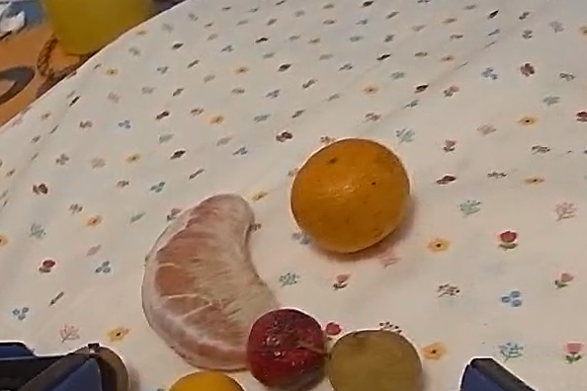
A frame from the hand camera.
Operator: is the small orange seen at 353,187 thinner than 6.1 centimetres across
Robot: Yes.
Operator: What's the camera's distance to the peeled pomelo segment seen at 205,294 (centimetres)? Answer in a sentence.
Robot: The depth of the peeled pomelo segment seen at 205,294 is 25.5 centimetres.
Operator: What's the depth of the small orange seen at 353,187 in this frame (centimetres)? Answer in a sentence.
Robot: The z-distance from the camera to the small orange seen at 353,187 is 26.0 centimetres.
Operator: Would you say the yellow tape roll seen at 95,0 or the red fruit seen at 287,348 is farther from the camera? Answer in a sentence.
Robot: When the yellow tape roll seen at 95,0 and the red fruit seen at 287,348 are compared by camera distance, the farther is the yellow tape roll.
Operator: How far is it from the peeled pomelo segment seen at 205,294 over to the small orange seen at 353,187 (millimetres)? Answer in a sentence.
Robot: The distance separating the peeled pomelo segment seen at 205,294 and the small orange seen at 353,187 is roughly 64 millimetres.
